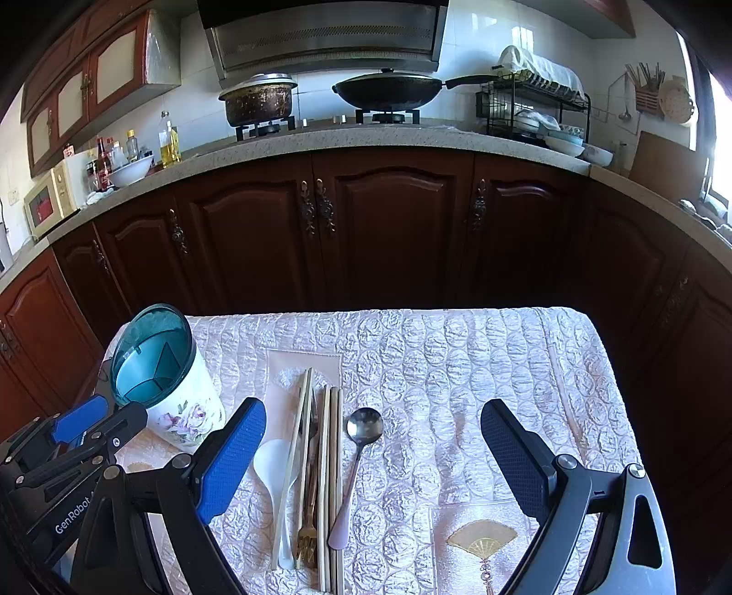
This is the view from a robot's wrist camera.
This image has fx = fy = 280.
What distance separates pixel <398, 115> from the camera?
about 71.4 centimetres

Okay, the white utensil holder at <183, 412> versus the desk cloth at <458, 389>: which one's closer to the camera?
the white utensil holder

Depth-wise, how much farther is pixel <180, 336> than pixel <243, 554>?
about 8.4 centimetres

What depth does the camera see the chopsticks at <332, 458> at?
about 26.9 centimetres

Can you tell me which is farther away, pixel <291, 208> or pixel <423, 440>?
pixel <291, 208>

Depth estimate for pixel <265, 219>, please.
about 66.3 centimetres

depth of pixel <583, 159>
about 67.1 centimetres

